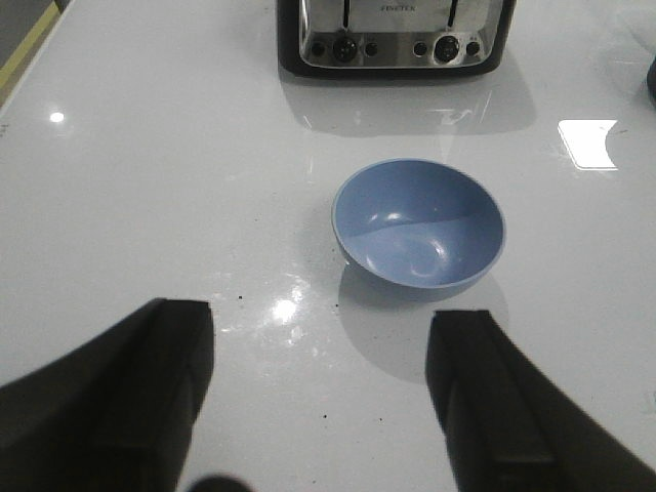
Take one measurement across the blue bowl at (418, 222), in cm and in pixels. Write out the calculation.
True size ≈ 13.5 cm
Edges: (332, 204), (503, 243)
Size in pixels = √((503 - 332)² + (243 - 204)²) = 175 px
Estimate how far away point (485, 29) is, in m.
0.554
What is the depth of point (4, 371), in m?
0.364
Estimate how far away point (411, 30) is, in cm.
55.5
